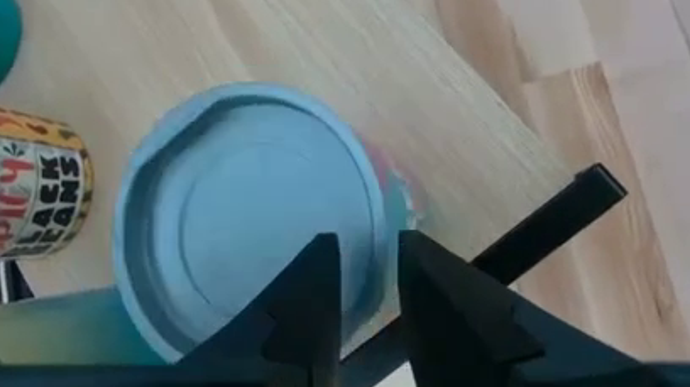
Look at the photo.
Measured from the fingertips, the silvery lid at x=249, y=179 is thirty-eight millimetres away.
